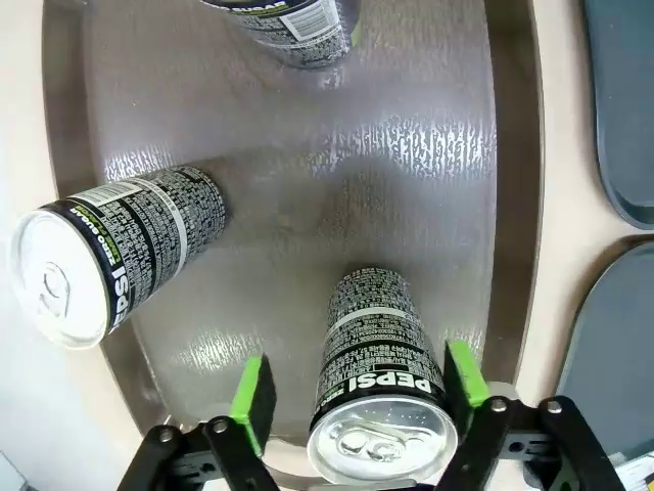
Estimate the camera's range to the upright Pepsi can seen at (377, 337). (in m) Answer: about 0.135 meters
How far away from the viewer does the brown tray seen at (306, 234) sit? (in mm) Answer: about 212 millimeters
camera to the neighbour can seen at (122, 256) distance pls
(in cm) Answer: about 10.9 centimeters
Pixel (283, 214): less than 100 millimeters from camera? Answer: no
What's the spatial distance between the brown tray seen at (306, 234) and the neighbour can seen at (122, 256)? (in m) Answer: about 0.118 meters
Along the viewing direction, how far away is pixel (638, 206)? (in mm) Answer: about 187 millimeters
